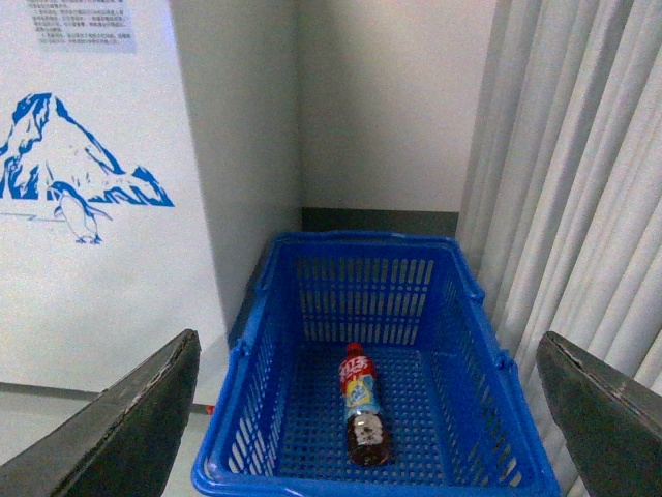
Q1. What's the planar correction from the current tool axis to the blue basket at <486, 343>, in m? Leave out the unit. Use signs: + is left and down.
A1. -0.174, 0.264

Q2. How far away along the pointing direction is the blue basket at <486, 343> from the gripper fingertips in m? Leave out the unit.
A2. 0.291

